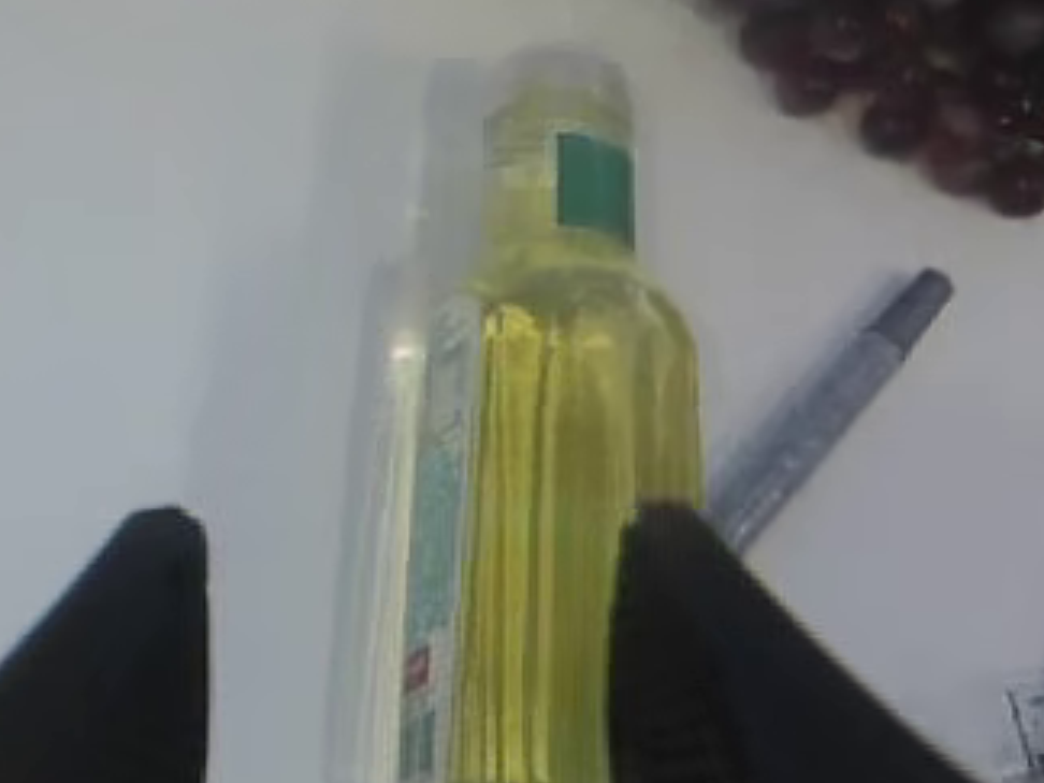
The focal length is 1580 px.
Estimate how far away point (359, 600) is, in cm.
38.5
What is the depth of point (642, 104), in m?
0.483
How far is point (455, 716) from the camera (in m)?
0.328
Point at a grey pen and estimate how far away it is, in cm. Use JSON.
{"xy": [794, 443], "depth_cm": 43.3}
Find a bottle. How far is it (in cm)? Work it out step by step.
Position in the image: (559, 426)
Edges: (420, 451), (699, 481)
Size in pixels = √((699 - 420)² + (481 - 451)²) = 281 px
Real size ≈ 6.5 cm
Depth = focal length × real size / size in pixels = 1580 × 6.5 / 281 = 36.5 cm
